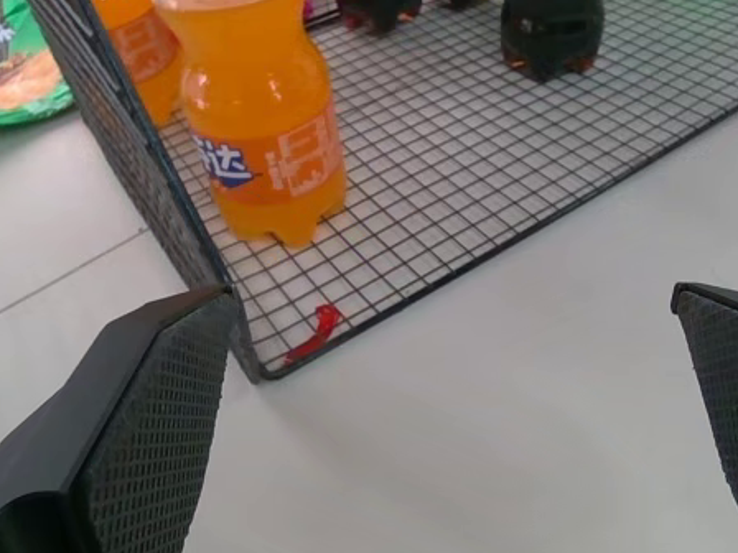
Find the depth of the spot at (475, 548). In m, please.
Somewhere near 0.196 meters.
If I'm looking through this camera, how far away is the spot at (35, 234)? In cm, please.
That's 33.4 centimeters.
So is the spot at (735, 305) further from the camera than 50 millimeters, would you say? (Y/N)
Y
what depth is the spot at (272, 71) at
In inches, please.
About 9.5 inches from the camera.
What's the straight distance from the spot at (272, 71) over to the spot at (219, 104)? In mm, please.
That's roughly 24 millimeters.
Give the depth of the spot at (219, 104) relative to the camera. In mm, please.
It's about 246 millimeters away.
